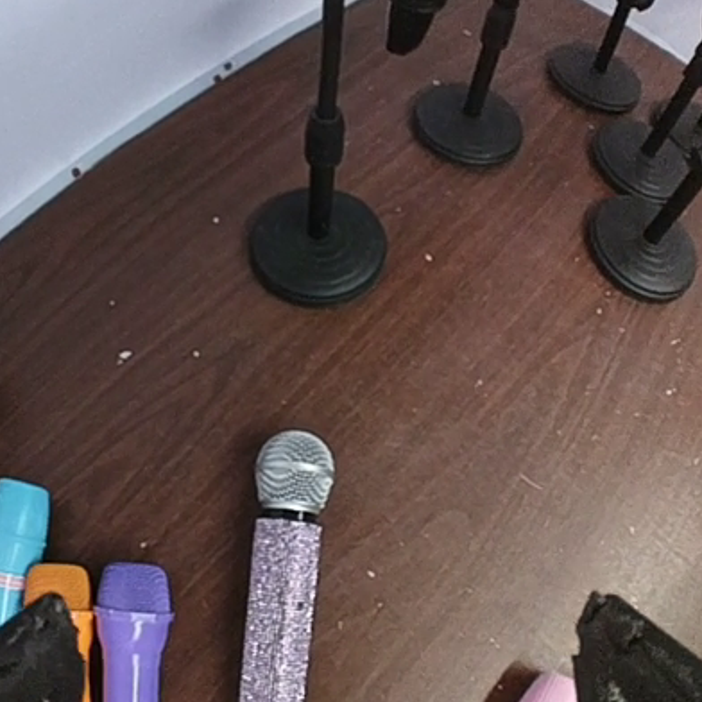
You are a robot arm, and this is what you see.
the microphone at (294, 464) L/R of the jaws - left
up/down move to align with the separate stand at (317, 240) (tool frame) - 0.045 m down
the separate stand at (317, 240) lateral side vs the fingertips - left
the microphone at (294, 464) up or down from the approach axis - down
